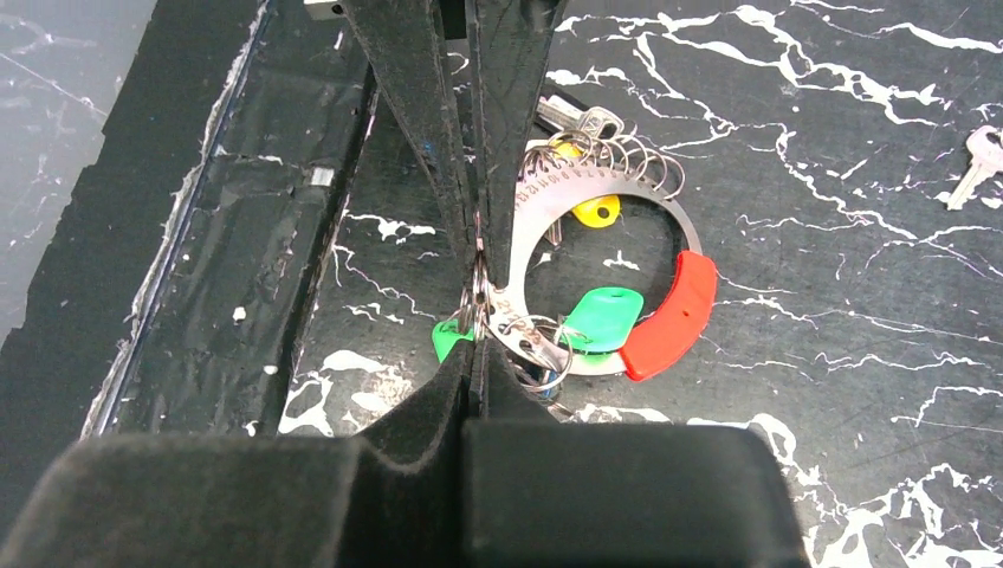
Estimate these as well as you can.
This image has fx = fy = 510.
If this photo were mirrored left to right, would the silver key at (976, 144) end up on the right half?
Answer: no
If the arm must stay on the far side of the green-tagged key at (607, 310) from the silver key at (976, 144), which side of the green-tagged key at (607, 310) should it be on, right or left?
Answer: left
